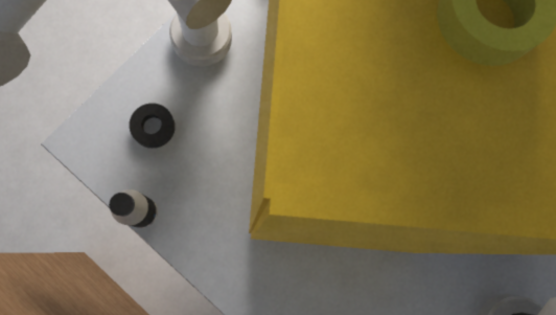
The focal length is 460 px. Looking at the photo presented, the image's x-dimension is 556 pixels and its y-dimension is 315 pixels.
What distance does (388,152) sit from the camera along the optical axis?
24.3 centimetres

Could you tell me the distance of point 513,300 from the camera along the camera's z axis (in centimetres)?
68.9

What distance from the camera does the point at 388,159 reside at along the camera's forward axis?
24.2 cm

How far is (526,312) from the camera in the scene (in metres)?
0.687

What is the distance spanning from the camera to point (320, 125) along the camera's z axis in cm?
24.3

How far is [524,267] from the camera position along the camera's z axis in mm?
736

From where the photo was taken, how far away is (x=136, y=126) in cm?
71.1

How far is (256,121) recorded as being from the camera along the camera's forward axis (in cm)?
74.8

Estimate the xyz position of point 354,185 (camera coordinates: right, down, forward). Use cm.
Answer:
(3.9, 1.4, 23.8)

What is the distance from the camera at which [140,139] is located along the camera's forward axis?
70.8 centimetres
